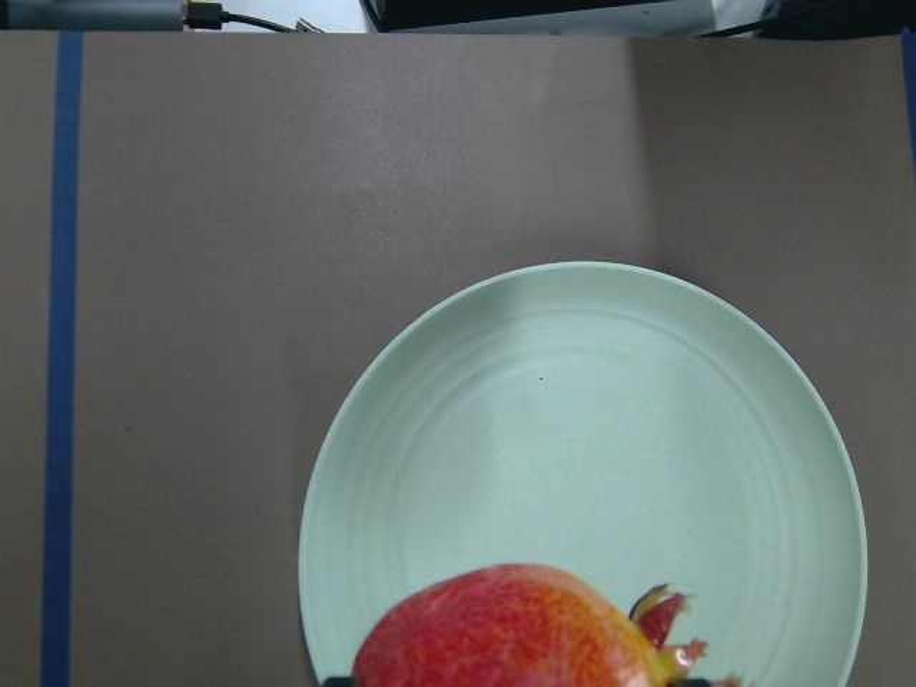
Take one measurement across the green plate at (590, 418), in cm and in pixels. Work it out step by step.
Real size ≈ 22.6 cm
Edges: (315, 468), (853, 477)
Apparent size = √((853 - 315)² + (477 - 468)²) = 538 px
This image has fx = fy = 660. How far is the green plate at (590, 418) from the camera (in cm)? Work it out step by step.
Depth = focal length × real size / apparent size = 660 × 22.6 / 538 = 27.7 cm
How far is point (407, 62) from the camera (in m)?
0.307
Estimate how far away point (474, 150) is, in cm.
30.6
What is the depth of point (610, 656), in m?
0.174
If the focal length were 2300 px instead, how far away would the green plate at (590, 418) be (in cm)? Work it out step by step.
Depth = focal length × real size / apparent size = 2300 × 22.6 / 538 = 96.6 cm
